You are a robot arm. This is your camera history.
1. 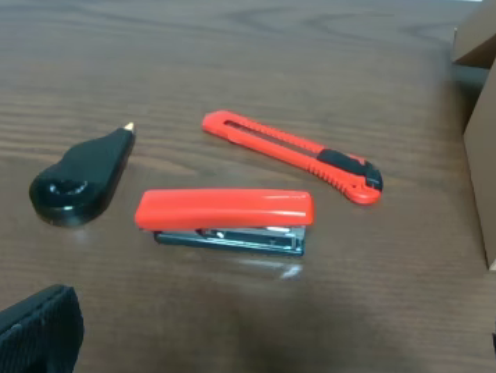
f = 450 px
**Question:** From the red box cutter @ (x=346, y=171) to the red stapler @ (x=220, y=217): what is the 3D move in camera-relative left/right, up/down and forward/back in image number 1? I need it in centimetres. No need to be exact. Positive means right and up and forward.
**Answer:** (-8, -2, -6)

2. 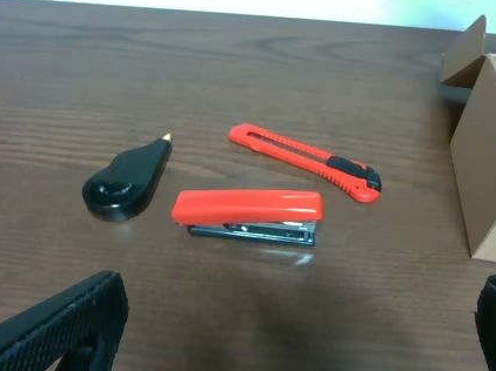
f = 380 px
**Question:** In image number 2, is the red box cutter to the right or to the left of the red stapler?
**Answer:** right

